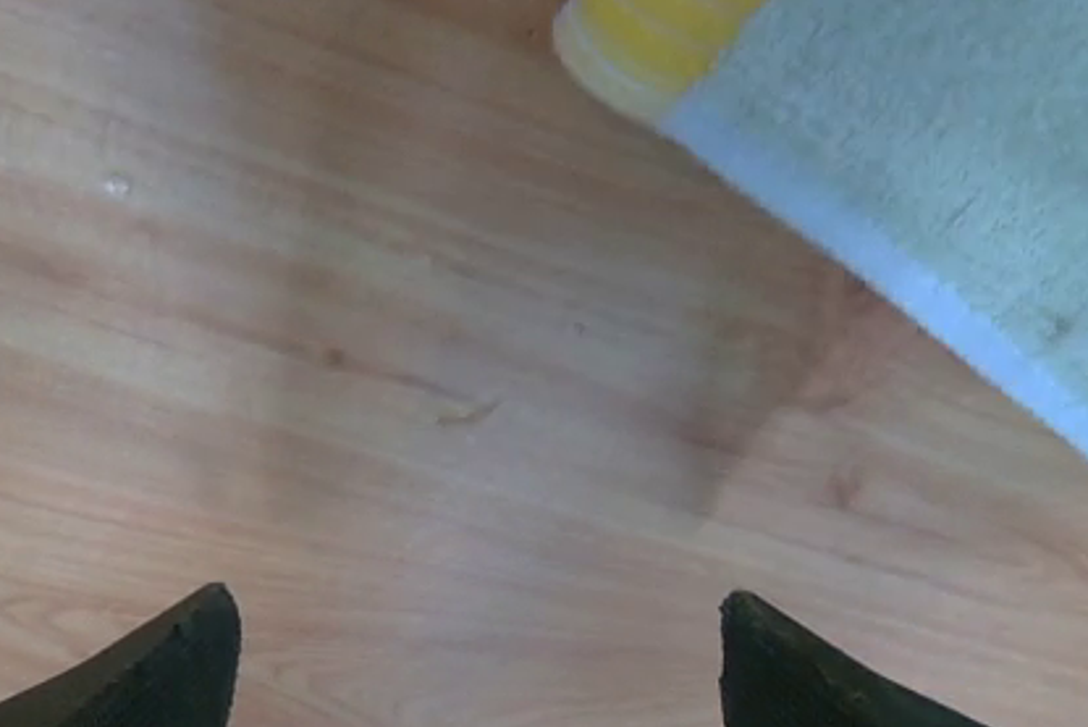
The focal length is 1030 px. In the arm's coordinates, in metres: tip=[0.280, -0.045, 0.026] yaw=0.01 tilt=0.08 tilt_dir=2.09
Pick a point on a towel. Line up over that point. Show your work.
Towel: at (1000, 64)
Spot straight below the gripper: (482, 526)
Gap right in the image ≈ 0.051 m
Gap up in the image ≈ 0.078 m
Image right, in the arm's axes = (cos(yaw), sin(yaw)) = (cos(0.01), sin(0.01)) = (1.000, 0.010)
Image up, in the arm's axes = (-sin(yaw), cos(yaw)) = (-0.010, 1.000)
Move = gap right * image right + gap up * image up = 0.051 * (1.000, 0.010) + 0.078 * (-0.010, 1.000) = (0.050, 0.079) m
Target = tip + move = (0.280, -0.045) + (0.050, 0.079) = (0.330, 0.034) m
Distance to move = sqrt(0.050^2 + 0.079^2) = 0.093 m
Lined up already (within 0.02 m)? 0.093 >= 0.02, so no
